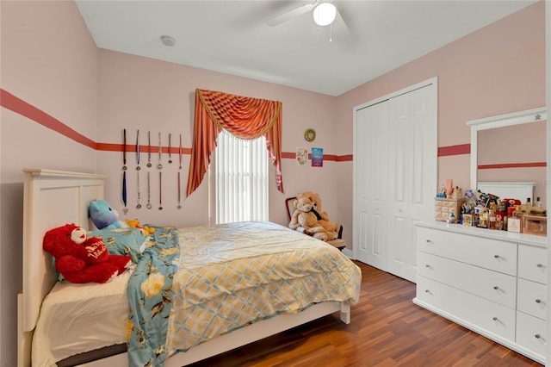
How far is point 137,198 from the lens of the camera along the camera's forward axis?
2.81m

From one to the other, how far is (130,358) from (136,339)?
0.10m

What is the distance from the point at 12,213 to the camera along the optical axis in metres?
1.22

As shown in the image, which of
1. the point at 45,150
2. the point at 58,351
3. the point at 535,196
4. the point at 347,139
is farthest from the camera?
the point at 347,139

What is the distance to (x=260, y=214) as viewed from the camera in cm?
351

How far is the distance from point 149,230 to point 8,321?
1251mm

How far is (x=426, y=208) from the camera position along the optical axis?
2.72m

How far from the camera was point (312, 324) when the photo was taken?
2.06m

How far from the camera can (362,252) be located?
142 inches

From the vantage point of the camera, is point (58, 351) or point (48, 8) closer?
point (58, 351)

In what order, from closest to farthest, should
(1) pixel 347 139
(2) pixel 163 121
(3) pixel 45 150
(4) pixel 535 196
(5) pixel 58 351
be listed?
1. (5) pixel 58 351
2. (3) pixel 45 150
3. (4) pixel 535 196
4. (2) pixel 163 121
5. (1) pixel 347 139

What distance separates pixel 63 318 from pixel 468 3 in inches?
144

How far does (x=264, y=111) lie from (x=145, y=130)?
1.65 m

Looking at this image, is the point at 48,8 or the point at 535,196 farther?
the point at 535,196

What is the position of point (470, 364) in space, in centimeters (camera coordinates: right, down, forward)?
(138, 129, 158)

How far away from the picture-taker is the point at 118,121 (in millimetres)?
2705

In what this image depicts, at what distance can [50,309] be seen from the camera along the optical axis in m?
1.14

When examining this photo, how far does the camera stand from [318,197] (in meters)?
3.56

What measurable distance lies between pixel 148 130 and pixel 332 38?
2444 mm

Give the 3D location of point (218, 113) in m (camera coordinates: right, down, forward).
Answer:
(-0.80, -0.98, 3.11)

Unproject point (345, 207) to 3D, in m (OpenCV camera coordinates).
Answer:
(1.23, 0.42, 3.93)

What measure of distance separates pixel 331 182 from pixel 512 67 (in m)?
2.55

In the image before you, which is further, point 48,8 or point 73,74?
point 73,74
